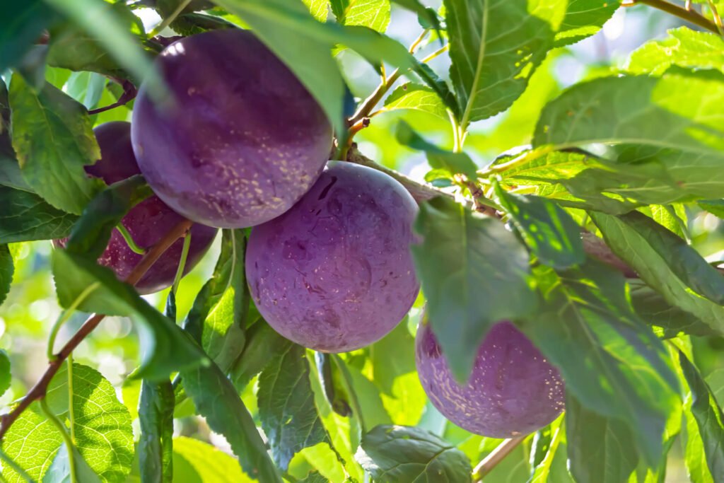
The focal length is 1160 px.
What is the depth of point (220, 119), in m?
0.328
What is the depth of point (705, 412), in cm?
39.6
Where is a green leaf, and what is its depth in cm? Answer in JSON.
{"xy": [605, 351], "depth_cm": 30.2}
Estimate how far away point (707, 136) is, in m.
0.300
